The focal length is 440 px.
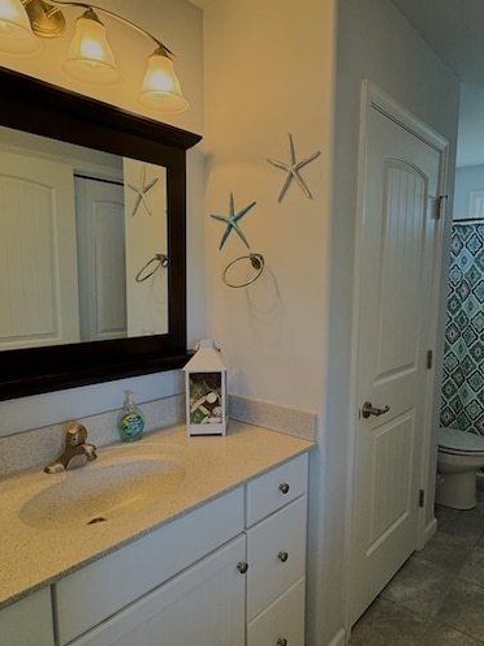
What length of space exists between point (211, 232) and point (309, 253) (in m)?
0.50

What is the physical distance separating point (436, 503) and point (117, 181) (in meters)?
2.57

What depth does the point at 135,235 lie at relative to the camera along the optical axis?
1.61 m

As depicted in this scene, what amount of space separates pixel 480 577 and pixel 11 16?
2.73 m

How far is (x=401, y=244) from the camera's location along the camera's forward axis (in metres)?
1.79

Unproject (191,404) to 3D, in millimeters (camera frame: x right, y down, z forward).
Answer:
(-163, 289, 1585)

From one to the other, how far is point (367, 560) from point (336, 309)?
1106 mm

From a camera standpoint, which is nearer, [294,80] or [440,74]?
[294,80]

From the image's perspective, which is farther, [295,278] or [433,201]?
[433,201]

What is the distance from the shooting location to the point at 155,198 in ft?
5.44

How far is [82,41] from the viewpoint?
4.46ft

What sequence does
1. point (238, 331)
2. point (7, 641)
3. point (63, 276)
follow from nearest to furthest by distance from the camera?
point (7, 641)
point (63, 276)
point (238, 331)

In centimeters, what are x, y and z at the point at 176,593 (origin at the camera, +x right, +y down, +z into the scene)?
(-15, 66, 109)

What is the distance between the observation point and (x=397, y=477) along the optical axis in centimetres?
194

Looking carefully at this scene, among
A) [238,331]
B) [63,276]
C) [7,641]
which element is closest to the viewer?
[7,641]

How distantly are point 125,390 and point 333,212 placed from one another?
3.04ft

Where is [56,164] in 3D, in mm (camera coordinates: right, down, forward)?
(-537, -468, 1416)

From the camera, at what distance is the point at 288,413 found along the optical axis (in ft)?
5.08

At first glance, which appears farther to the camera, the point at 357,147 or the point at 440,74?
the point at 440,74

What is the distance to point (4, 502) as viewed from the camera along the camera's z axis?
3.85 ft

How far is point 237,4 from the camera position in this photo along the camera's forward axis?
1.64 meters

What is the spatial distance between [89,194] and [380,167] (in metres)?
1.02

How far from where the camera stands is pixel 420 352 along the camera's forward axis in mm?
2032
